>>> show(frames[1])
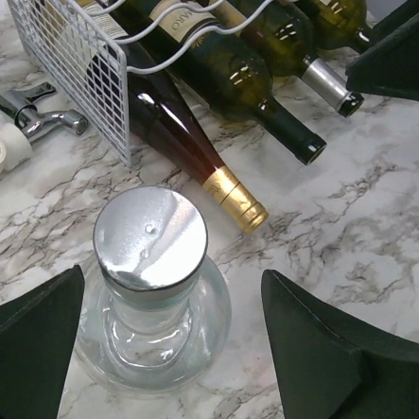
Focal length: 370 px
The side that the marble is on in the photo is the right.
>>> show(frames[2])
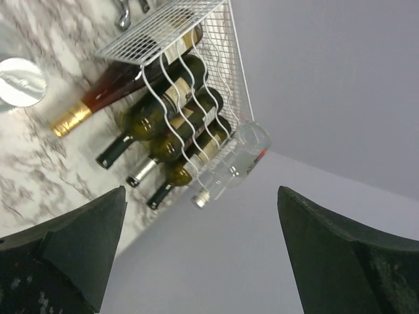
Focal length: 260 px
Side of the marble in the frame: left.
